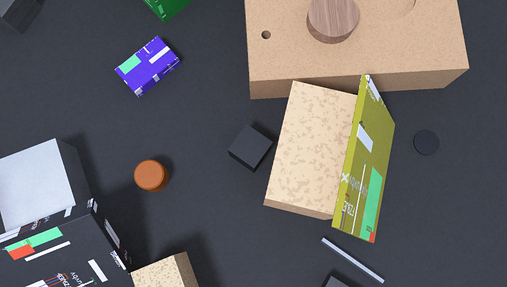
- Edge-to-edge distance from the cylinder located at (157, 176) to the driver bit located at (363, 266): 0.153 metres
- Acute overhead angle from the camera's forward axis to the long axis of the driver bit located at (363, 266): 54°
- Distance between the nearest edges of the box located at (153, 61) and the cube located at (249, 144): 0.098 metres
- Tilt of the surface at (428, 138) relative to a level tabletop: 0°
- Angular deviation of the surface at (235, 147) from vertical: 90°
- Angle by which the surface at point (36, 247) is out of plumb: 49°
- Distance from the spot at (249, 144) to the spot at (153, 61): 0.129 metres
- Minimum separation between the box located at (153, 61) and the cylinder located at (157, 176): 0.069 metres
